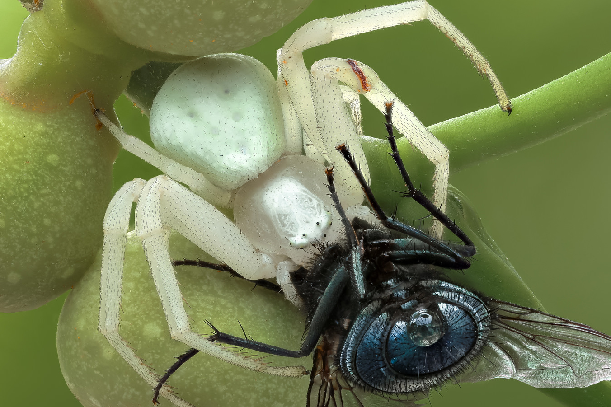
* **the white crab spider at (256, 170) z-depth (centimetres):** 3
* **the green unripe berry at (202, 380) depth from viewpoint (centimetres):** 3
